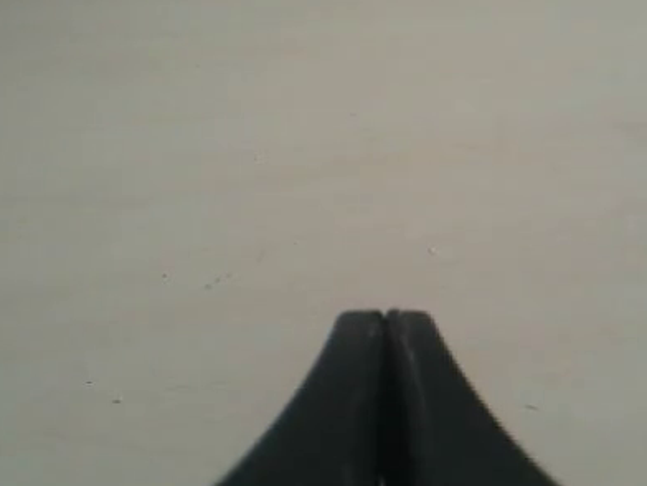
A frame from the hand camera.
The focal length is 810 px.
Question: Which of the table at pixel (601,161) and the spot at pixel (134,336) is the camera farther from?
Answer: table at pixel (601,161)

Question: Which one's further back, the spot at pixel (91,190) or the spot at pixel (23,306)?
Answer: spot at pixel (91,190)

Question: Figure out the depth difference between the spot at pixel (89,53) and the closer spot at pixel (332,427)
Measure in metres. A rough figure will do. Just the number.
Answer: 0.47

Question: I'd like the distance from the camera to the spot at pixel (334,126). Measure in metres. A rough figure will do. Just the number.
Answer: 0.47

Question: i need the depth for the spot at pixel (334,76)
Measure in metres. A rough figure will do. Just the number.
Answer: 0.52

Question: How far is the spot at pixel (91,190) from the table at pixel (601,161) (metres)? A rough figure will do. Just the number.
Answer: 0.28

Question: how far is the spot at pixel (23,306) from the spot at pixel (134,336) in real life
Measure in metres. A rough figure will do. Just the number.
Answer: 0.06

